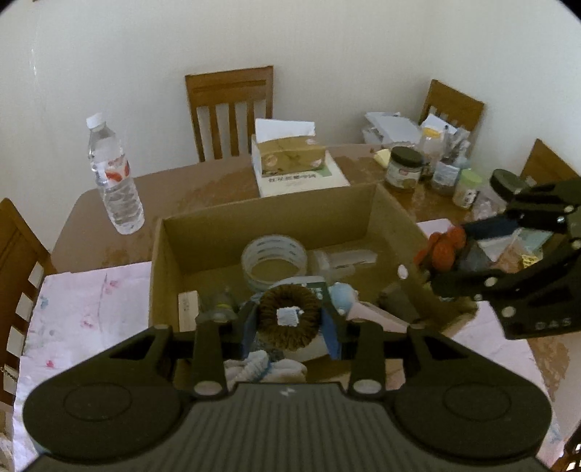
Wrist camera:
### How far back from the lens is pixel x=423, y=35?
96 centimetres

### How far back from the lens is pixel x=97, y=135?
32 centimetres

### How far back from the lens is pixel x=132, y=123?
103 centimetres

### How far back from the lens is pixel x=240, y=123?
115 centimetres

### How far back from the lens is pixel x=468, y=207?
48 centimetres

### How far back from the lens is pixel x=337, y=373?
27 centimetres

